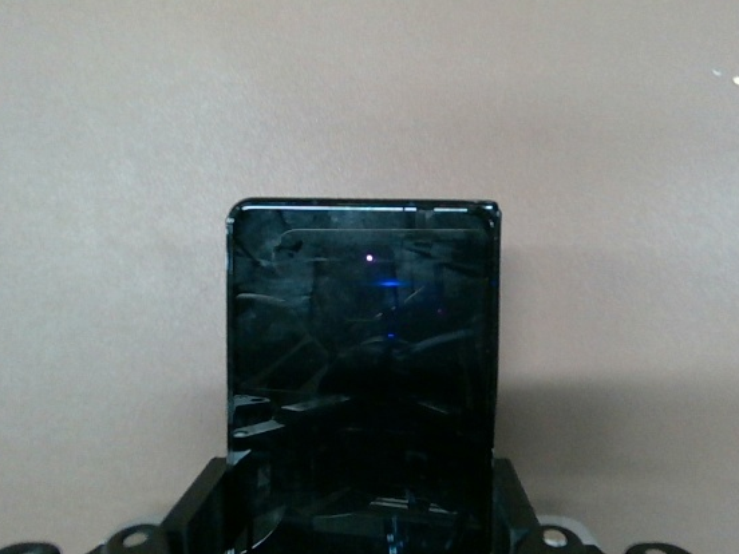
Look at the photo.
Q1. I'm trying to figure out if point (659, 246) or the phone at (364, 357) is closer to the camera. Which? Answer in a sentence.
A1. Checking point (659, 246) against the phone at (364, 357), the one with less depth is the phone at (364, 357).

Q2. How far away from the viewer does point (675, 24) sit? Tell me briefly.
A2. The image puts point (675, 24) at a depth of 191 millimeters.

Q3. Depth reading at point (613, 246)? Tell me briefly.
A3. The depth of point (613, 246) is 183 millimeters.

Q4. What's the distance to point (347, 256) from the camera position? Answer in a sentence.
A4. Seen from the camera, point (347, 256) lies at a depth of 128 millimeters.

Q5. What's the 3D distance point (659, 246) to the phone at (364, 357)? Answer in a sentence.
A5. In the real scene, point (659, 246) and the phone at (364, 357) are separated by 124 millimeters, point to point.

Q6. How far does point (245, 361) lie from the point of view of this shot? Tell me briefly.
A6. The image puts point (245, 361) at a depth of 131 millimeters.

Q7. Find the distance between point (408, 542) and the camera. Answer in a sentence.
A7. Seen from the camera, point (408, 542) lies at a depth of 130 millimeters.

